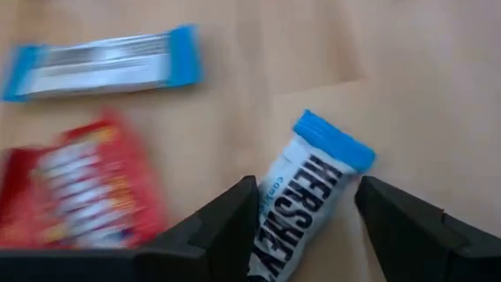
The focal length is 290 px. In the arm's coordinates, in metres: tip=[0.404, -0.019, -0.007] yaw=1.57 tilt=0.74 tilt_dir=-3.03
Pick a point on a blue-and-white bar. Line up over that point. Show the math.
Blue-and-white bar: at (300, 199)
Going straight down, the gripper lands at: (311, 188)
Error right in the image ≈ -0.003 m
Error up in the image ≈ -0.006 m
Image right, in the arm's axes = (cos(yaw), sin(yaw)) = (cos(1.57), sin(1.57)) = (0.001, 1.000)
Image up, in the arm's axes = (-sin(yaw), cos(yaw)) = (-1.000, 0.001)
Move = error right × image right + error up × image up = -0.003 × (0.001, 1.000) + (-0.006) × (-1.000, 0.001) = (0.006, -0.003) m
Target = tip + move = (0.404, -0.019) + (0.006, -0.003) = (0.410, -0.022) m
Length of the move = √(0.006² + (-0.003)²) = 0.007 m
Lined up before moving (within 0.02 m)? 0.007 < 0.02, so yes
